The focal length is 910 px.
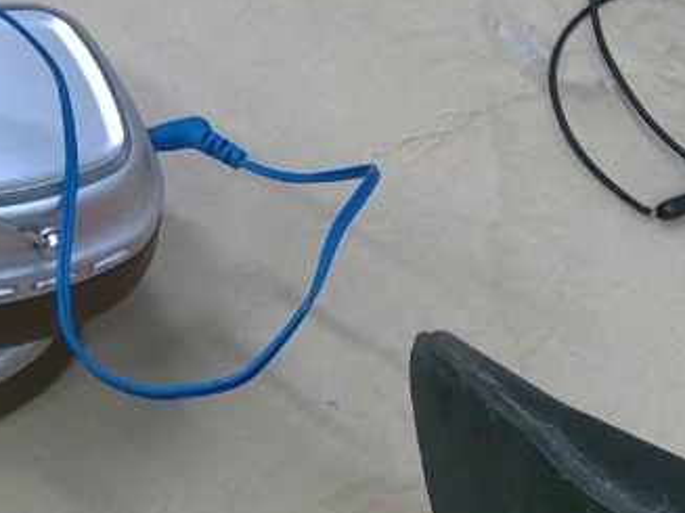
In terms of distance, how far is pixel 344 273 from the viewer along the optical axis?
0.870 feet

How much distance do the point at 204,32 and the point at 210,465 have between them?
0.14 metres

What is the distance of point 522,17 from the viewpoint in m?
0.30

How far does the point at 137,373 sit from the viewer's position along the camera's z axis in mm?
247

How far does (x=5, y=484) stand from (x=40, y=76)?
11.5 centimetres

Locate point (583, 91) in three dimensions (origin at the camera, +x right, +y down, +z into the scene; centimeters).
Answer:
(7.3, -5.1, 29.7)

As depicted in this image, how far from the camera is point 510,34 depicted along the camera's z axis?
0.988 feet

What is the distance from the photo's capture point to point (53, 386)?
0.796 ft

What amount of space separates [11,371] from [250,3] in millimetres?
144

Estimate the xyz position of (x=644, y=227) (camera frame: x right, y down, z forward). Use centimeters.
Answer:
(8.6, -0.9, 28.2)

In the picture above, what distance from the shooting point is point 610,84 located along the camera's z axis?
29.9 centimetres

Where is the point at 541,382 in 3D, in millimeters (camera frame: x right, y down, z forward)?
(53, 35, 261)

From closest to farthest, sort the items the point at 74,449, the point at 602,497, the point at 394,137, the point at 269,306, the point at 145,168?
the point at 602,497 < the point at 145,168 < the point at 74,449 < the point at 269,306 < the point at 394,137

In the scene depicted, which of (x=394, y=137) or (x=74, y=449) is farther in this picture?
(x=394, y=137)

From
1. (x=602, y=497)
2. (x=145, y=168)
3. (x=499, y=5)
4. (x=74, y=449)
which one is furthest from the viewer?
(x=499, y=5)

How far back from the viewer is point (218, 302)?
0.26 metres

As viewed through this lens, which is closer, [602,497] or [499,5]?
[602,497]

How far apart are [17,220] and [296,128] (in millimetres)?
124

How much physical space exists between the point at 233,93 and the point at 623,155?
119 mm

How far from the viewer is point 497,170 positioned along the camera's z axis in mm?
283

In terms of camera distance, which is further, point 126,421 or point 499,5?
point 499,5

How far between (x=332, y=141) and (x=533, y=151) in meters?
0.06

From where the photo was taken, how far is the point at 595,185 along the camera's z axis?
0.935 ft
